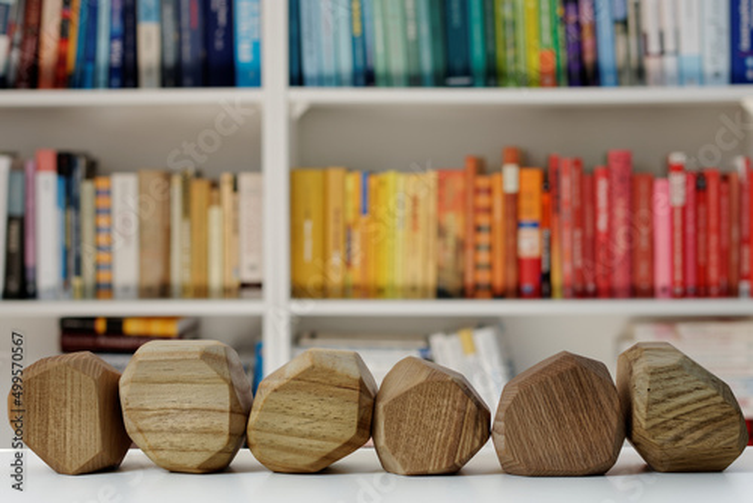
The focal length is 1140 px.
Report the depth value at the yellow book at column 335, row 231. Answer in feet.
Answer: roughly 5.5 feet
Report the depth value at the point at column 670, row 30. Answer in feet.
Answer: roughly 5.4 feet
Report the depth value at the white book at column 47, row 229. Answer in feet.
Answer: roughly 5.5 feet
